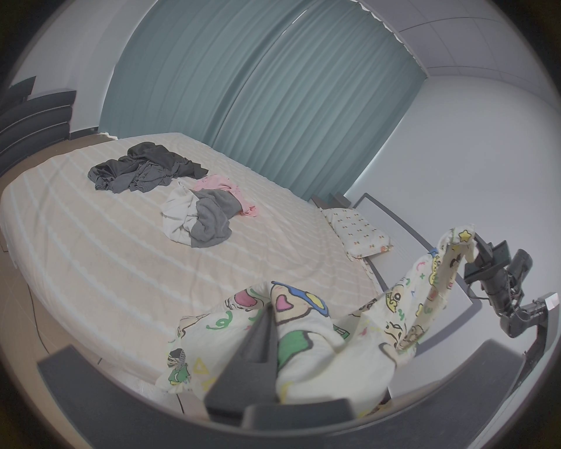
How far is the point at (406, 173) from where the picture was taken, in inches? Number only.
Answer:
44.4
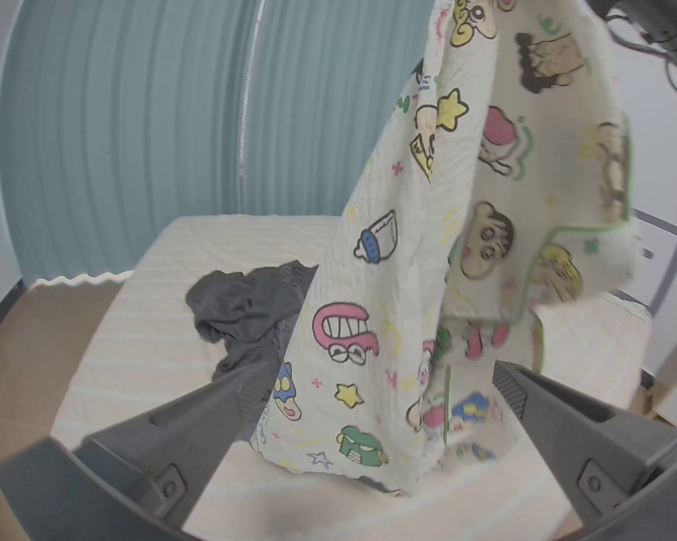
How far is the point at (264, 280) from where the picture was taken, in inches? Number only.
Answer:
21.0
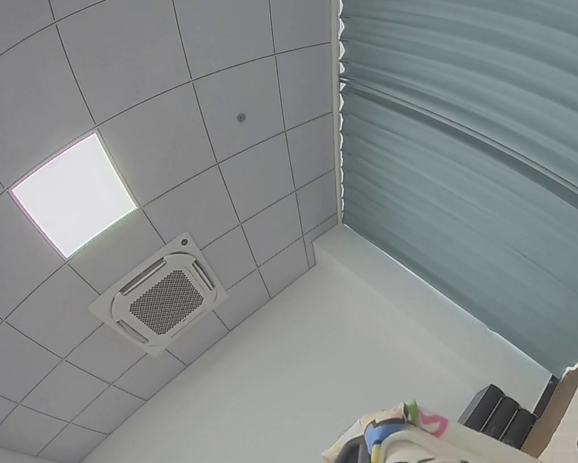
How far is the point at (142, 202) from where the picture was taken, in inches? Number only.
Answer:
77.5
